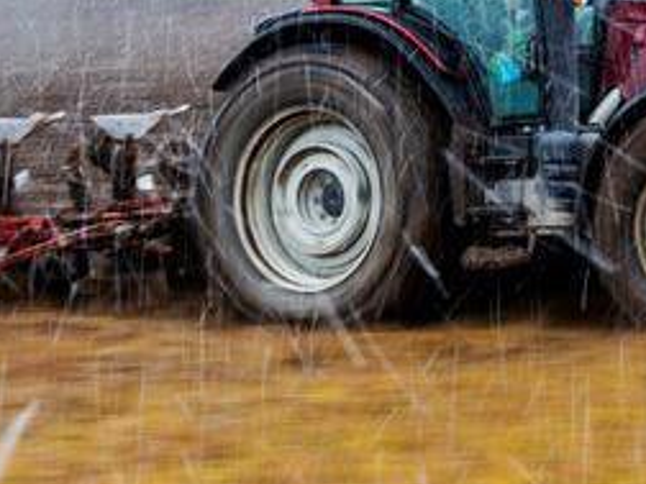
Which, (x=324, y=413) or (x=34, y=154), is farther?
(x=34, y=154)

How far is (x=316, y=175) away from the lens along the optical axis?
58.0ft

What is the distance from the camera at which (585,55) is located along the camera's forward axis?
16930 mm

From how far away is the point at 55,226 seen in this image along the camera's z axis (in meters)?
18.2

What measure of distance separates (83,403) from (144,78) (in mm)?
30194

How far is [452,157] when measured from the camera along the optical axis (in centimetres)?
1649

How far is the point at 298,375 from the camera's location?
14671mm

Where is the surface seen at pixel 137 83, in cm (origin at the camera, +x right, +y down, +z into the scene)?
(-194, -166, 4239)

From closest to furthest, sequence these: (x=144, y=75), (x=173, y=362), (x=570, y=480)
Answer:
1. (x=570, y=480)
2. (x=173, y=362)
3. (x=144, y=75)

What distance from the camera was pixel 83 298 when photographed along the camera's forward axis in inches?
747

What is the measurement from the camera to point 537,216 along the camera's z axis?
54.4 feet

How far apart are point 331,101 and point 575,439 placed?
5.27 meters

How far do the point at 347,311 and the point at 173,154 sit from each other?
4147 millimetres

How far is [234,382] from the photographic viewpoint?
47.1 feet

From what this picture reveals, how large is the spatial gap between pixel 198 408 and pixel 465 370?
1.56 metres

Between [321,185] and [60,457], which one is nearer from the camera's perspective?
[60,457]

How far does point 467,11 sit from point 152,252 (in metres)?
2.35

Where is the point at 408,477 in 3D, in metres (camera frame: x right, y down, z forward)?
(0.23, 0.64, 11.02)

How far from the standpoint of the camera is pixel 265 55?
698 inches

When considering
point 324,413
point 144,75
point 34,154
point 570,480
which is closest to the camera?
point 570,480

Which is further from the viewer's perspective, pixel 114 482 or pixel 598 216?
pixel 598 216

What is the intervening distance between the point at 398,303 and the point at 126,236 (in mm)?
2072

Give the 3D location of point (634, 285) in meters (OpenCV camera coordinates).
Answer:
(1.22, 0.17, 15.84)
